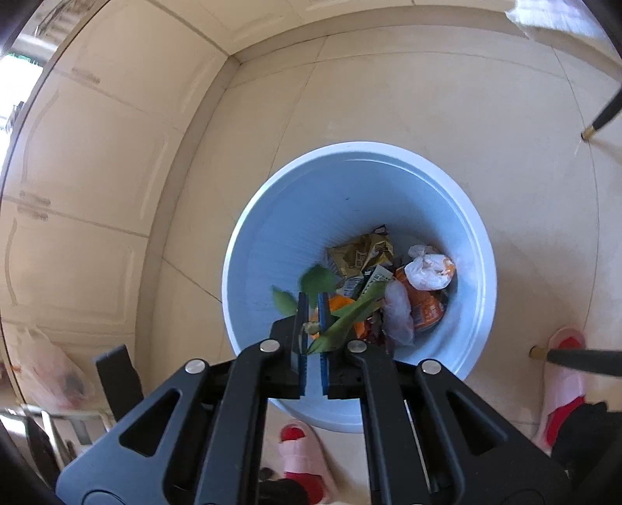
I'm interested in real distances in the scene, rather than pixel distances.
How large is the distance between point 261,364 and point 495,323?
1.437 feet

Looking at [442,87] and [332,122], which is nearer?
[442,87]

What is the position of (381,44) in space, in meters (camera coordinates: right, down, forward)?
(0.215, -0.610, 0.540)

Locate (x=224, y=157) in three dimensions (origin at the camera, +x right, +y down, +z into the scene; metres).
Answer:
(-0.317, -0.294, 0.785)

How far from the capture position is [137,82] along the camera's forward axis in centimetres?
55.9

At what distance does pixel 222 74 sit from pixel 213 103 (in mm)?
161

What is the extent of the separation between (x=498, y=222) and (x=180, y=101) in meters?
1.10

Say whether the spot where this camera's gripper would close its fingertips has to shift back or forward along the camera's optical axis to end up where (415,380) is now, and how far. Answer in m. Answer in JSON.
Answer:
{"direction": "back", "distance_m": 0.067}

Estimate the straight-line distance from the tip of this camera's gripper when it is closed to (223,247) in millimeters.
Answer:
630

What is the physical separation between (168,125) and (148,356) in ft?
3.44

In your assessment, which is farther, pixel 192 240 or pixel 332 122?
pixel 192 240

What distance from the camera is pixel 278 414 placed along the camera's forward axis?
472mm

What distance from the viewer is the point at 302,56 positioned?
0.70 metres

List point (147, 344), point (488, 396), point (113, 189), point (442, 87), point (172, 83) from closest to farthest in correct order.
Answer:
point (488, 396)
point (442, 87)
point (113, 189)
point (172, 83)
point (147, 344)

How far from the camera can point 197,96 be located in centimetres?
80.0

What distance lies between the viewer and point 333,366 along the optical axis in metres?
0.07

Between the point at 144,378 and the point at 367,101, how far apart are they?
144.9cm

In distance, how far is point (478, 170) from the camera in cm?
37.7

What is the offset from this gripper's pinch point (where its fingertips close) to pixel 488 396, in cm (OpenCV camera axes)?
(32.4, 25.5, 15.2)

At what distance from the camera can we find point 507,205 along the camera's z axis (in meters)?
0.34

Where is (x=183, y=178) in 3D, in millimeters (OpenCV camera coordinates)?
(-540, -255, 877)

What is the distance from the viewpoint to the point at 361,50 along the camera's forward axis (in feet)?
1.89

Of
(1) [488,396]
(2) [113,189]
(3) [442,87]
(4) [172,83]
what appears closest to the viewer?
(1) [488,396]

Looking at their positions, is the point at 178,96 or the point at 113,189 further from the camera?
the point at 178,96

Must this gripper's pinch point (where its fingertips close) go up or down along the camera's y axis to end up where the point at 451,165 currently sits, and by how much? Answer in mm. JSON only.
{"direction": "up", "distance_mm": 187}

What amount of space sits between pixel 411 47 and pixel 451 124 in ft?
1.04

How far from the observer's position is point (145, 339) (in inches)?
32.31
